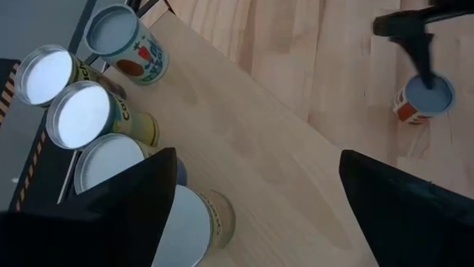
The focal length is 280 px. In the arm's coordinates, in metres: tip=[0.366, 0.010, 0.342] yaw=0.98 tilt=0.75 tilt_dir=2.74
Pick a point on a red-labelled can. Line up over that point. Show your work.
Red-labelled can: at (421, 102)
Going straight down, the gripper lands at: (283, 204)
Error right in the image ≈ 0.200 m
Error up in the image ≈ 0.140 m
Image right, in the arm's axes = (cos(yaw), sin(yaw)) = (cos(0.98), sin(0.98)) = (0.557, 0.830)
Image up, in the arm's axes = (-sin(yaw), cos(yaw)) = (-0.830, 0.557)
Move = error right × image right + error up × image up = 0.200 × (0.557, 0.830) + 0.140 × (-0.830, 0.557) = (-0.005, 0.244) m
Target = tip + move = (0.366, 0.010) + (-0.005, 0.244) = (0.361, 0.254) m
Length of the move = √((-0.005)² + 0.244²) = 0.244 m
Lined up before the move (within 0.02 m)? 0.244 ≥ 0.02, so no
